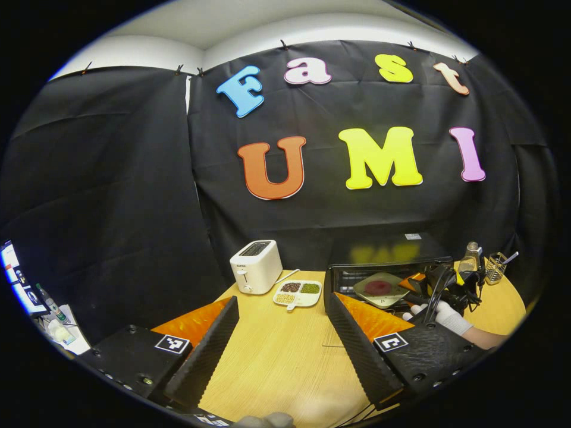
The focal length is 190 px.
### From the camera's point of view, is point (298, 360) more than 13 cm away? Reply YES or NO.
YES

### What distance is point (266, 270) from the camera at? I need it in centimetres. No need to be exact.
60 cm

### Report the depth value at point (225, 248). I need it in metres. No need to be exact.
0.91 m

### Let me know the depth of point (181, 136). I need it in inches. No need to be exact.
28 in

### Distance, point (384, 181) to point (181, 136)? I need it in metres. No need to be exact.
0.91 m

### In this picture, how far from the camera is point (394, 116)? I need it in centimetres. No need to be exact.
62 cm

